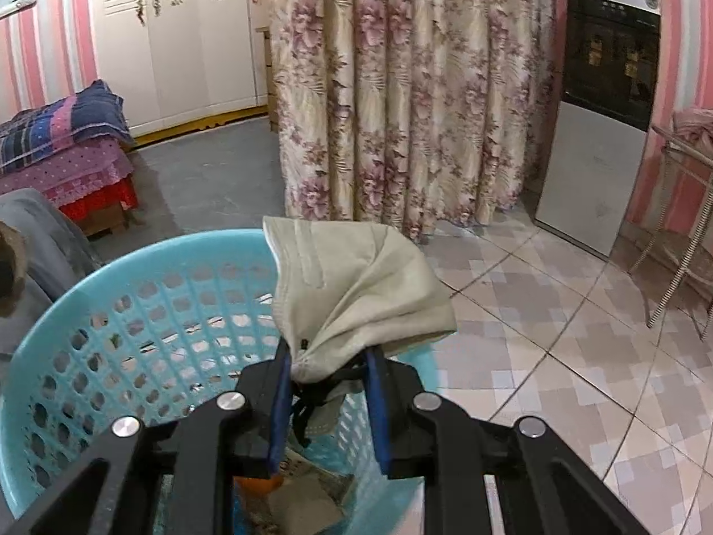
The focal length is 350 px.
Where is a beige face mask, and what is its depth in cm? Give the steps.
Pixel: (354, 286)
Opposite edges: (272, 305), (426, 259)
Span in the image = √((426 − 272)² + (305 − 259)²) = 161 px
True span ≈ 6.3 cm
Depth = focal length × true span / span in the image = 350 × 6.3 / 161 = 13.7 cm
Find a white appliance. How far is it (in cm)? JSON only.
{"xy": [604, 110], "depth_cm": 81.7}
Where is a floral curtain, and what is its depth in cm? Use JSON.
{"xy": [411, 87], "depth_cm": 76.9}
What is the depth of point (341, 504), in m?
0.26
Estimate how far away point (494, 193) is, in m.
1.04
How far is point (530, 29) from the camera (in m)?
0.80
